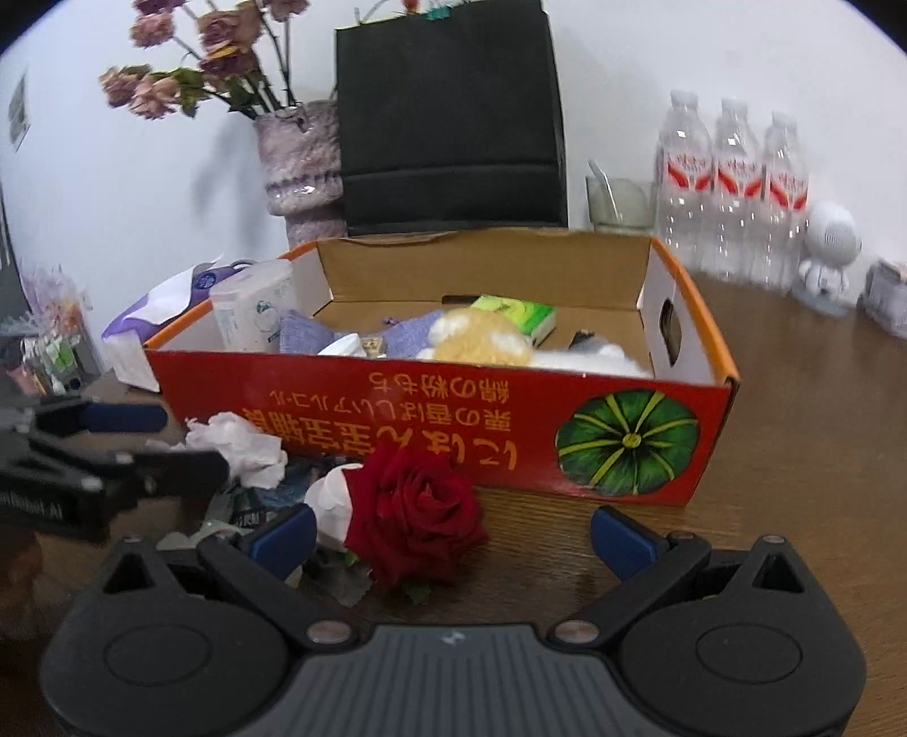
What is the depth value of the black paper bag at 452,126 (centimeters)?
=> I'd say 36.7 cm.
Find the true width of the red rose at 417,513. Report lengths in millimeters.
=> Close to 49 mm.
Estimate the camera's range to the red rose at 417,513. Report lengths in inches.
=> It's 5.8 in away.
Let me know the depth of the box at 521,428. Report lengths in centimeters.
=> Approximately 16.7 cm.
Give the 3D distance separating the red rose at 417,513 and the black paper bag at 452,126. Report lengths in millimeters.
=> Around 396 mm, point to point.
